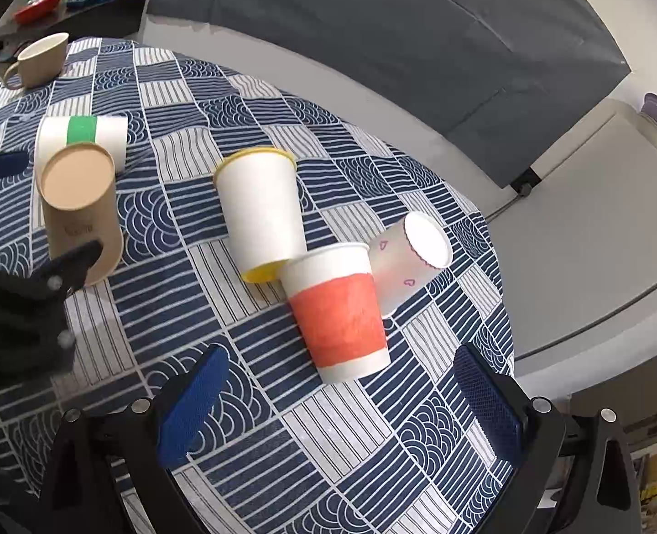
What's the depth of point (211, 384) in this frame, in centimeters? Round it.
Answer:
9 cm
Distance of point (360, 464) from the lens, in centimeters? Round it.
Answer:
18 cm
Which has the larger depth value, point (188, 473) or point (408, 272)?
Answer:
point (408, 272)
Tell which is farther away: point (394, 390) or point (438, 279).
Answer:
point (438, 279)
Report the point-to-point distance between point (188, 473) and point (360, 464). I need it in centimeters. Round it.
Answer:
13 cm
